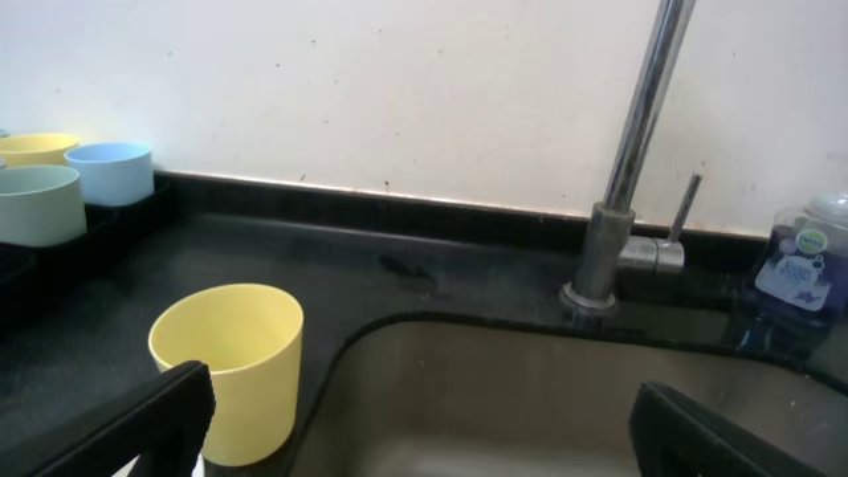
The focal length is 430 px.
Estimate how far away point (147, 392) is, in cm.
7.8
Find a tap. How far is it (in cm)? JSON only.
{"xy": [614, 251], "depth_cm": 39.7}
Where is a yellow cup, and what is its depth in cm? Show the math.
Location: (231, 326)
Edges: (206, 290), (282, 443)
Apparent span = √((282 − 206)² + (443 − 290)²) = 171 px
Physical span ≈ 9.8 cm
Depth = focal length × physical span ÷ apparent span = 430 × 9.8 ÷ 171 = 24.6 cm
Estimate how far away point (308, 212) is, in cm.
51.4
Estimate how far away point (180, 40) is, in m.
0.47
